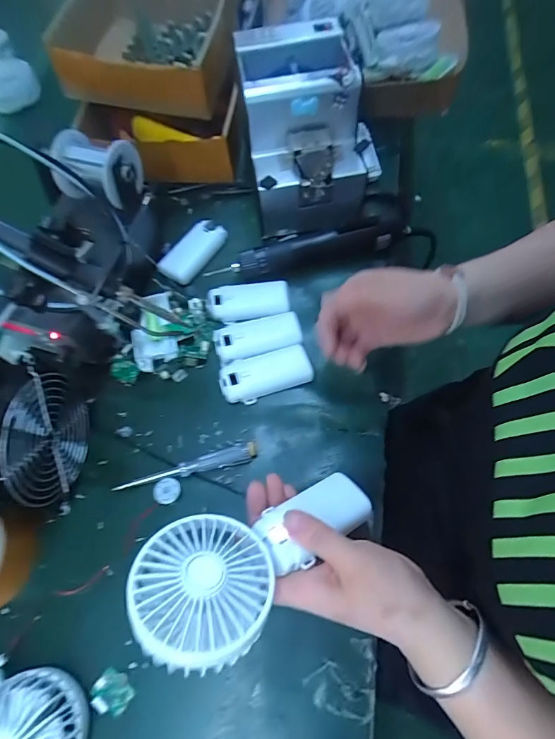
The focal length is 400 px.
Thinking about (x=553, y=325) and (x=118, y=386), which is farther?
(x=118, y=386)

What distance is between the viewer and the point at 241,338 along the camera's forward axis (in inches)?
17.39

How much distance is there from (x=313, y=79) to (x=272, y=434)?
37.1 centimetres

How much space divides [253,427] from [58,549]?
0.214 m

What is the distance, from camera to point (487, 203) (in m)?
1.854

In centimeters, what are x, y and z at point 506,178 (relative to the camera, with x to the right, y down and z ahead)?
(104.0, -86.7, 182.4)

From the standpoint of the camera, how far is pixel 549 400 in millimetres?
261

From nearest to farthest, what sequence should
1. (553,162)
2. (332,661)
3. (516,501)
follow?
1. (516,501)
2. (332,661)
3. (553,162)

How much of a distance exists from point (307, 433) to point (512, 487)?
7.41 inches

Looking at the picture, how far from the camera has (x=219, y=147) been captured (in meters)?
0.521

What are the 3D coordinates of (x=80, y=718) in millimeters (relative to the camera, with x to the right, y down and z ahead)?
(-149, 264, 304)

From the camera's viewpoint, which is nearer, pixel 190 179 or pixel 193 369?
pixel 193 369

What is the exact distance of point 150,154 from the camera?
533 millimetres

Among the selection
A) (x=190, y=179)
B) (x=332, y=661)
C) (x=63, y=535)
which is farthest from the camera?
(x=190, y=179)

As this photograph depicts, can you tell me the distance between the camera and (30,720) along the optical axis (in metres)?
0.289

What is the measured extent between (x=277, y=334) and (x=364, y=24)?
1.770ft

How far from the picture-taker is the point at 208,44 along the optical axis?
55.8 centimetres

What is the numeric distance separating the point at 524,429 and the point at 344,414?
172mm

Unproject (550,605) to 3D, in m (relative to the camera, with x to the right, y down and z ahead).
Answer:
(0.149, 0.129, 0.219)

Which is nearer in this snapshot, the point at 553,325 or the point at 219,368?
the point at 553,325

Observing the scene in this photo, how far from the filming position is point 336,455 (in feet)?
1.302

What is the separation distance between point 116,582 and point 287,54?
0.585 metres

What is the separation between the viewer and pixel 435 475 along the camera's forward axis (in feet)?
1.203
